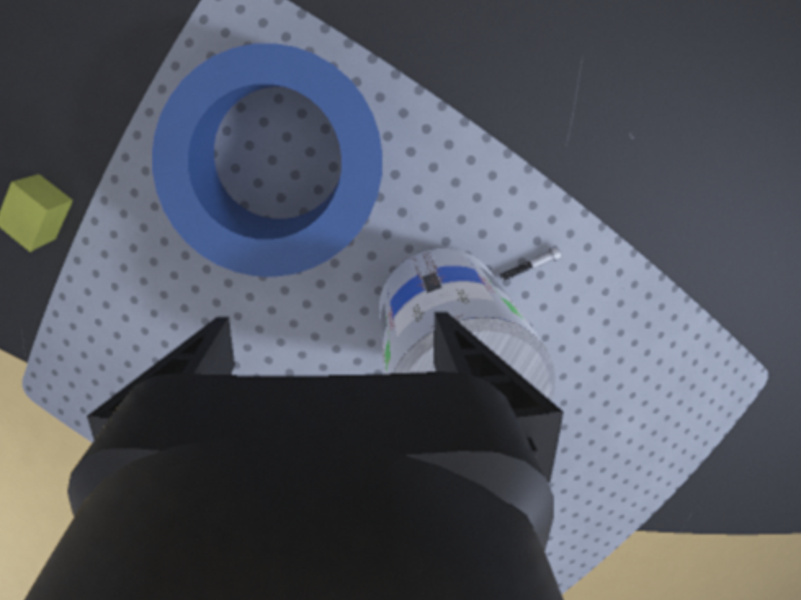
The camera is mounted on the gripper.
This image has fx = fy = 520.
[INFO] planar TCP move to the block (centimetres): left by 18.4 / up by 2.2
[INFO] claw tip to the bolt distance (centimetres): 17.7
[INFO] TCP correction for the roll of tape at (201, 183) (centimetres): left by 7.3 / up by 3.6
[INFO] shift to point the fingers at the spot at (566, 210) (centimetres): right by 13.5 / up by 1.6
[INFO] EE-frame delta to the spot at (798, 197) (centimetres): right by 34.3 / up by 2.9 / forward by 14.0
